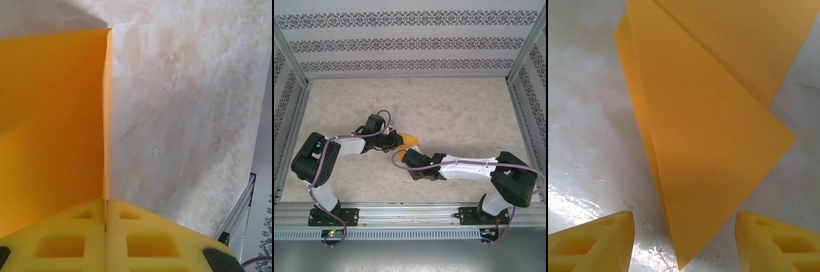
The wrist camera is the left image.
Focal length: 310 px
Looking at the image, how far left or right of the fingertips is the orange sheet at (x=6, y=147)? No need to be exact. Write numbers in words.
Left thirty-eight millimetres.
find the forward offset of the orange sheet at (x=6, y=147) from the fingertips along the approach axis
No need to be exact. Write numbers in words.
Thirty millimetres.
